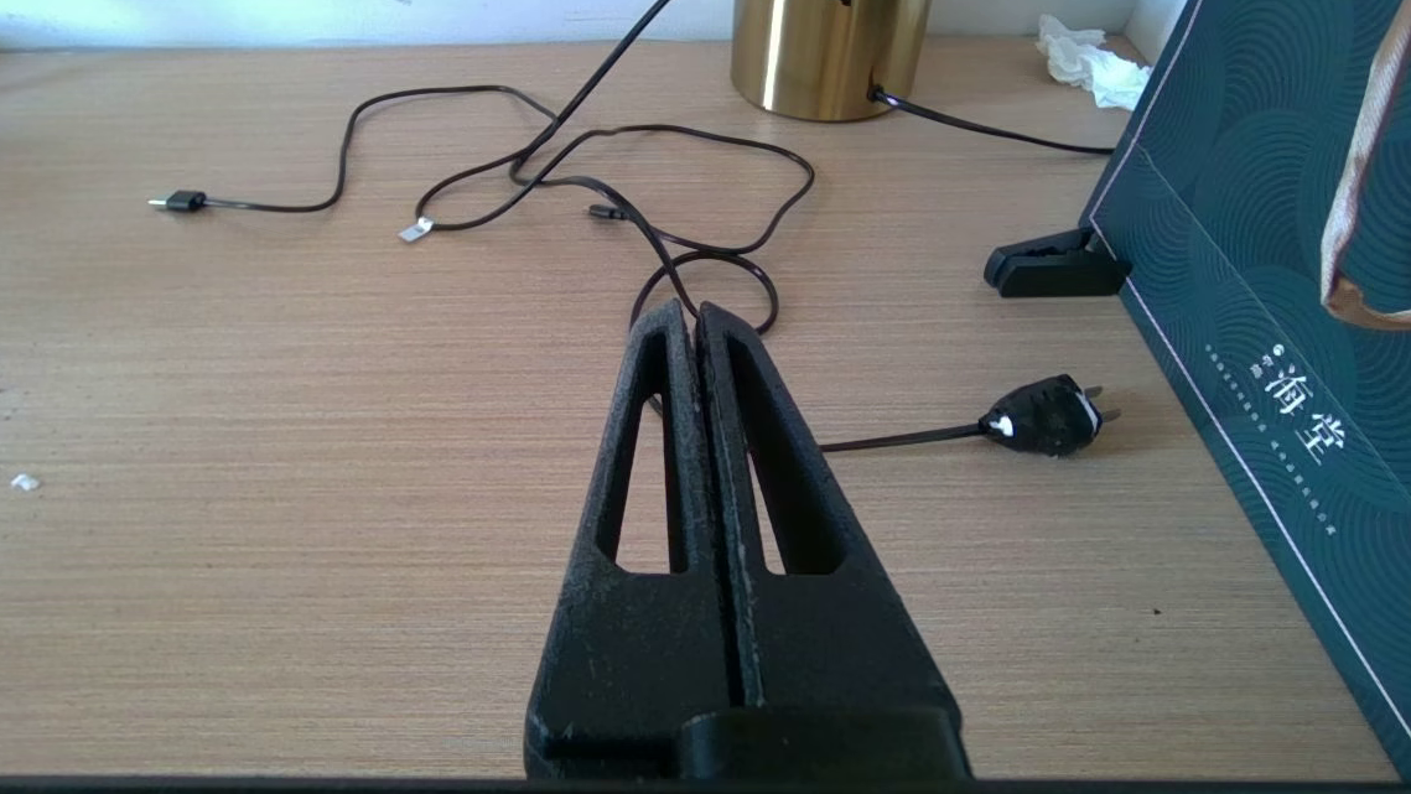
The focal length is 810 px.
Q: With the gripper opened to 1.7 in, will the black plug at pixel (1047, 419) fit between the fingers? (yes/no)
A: Yes.
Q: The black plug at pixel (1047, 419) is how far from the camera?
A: 13.0 in.
